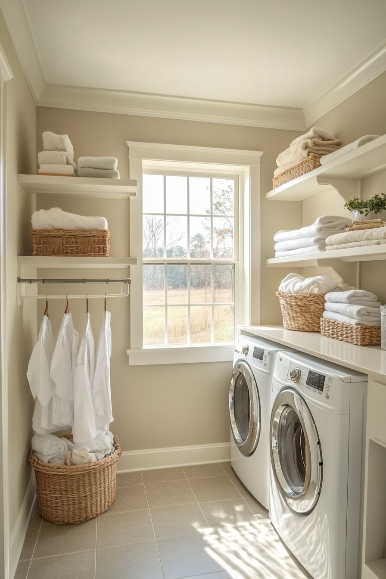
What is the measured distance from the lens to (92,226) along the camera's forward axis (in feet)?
7.57

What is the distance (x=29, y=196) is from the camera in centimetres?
248

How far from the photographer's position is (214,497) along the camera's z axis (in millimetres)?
2488

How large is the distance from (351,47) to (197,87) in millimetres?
936

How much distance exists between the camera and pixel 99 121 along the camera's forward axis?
2.72 meters

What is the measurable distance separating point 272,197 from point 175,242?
2.56ft

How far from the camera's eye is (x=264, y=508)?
2344mm

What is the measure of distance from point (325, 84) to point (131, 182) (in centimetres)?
139

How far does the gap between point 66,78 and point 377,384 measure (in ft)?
7.97

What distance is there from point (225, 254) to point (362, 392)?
171cm

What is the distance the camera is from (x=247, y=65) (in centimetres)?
233

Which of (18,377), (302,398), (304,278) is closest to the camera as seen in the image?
(302,398)

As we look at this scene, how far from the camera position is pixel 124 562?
1.92 meters

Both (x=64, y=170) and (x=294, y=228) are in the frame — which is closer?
(x=64, y=170)

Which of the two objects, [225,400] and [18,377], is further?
[225,400]

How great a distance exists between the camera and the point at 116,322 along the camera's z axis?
2777 mm

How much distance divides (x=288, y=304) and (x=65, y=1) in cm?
199

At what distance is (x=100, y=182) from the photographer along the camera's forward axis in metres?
2.32

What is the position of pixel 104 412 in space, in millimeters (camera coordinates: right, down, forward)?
(-507, 699, 2291)

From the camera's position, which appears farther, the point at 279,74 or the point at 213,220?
the point at 213,220

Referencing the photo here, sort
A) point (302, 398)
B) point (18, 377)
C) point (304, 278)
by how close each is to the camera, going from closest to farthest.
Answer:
point (302, 398)
point (18, 377)
point (304, 278)

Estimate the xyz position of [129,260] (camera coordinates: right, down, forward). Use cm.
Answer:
(-38, -17, 241)

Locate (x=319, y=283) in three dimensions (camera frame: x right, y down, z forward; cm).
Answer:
(75, -3, 239)
